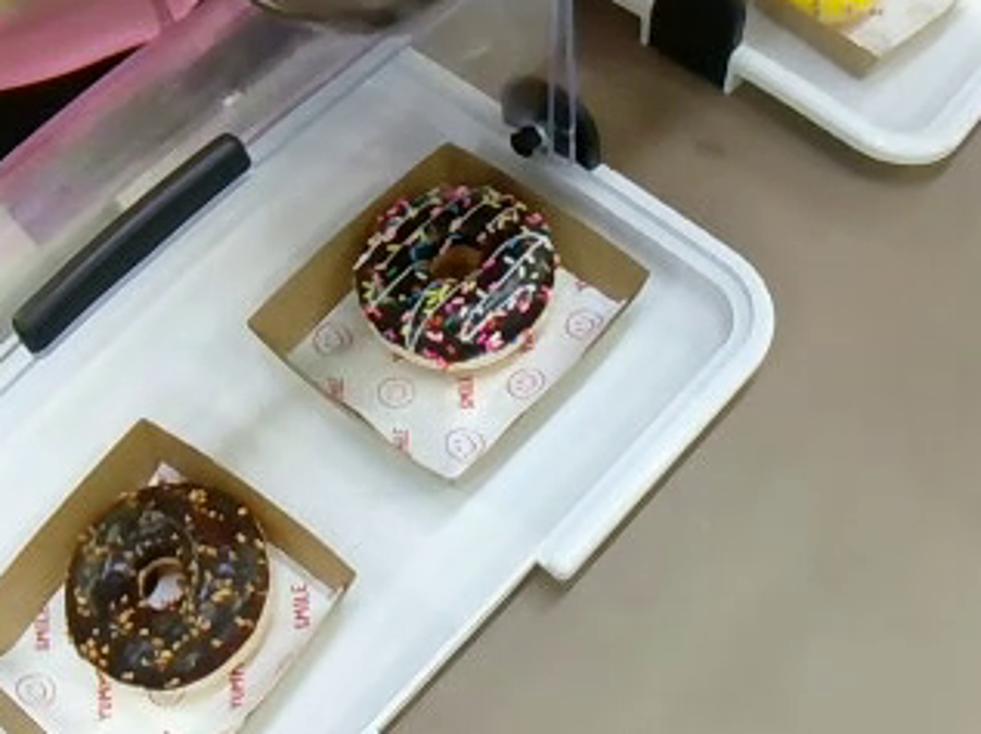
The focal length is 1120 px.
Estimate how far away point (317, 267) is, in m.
0.52
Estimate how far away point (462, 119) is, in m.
0.57
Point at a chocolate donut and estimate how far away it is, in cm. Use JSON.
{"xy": [190, 537], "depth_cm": 45.8}
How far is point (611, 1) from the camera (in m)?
0.63
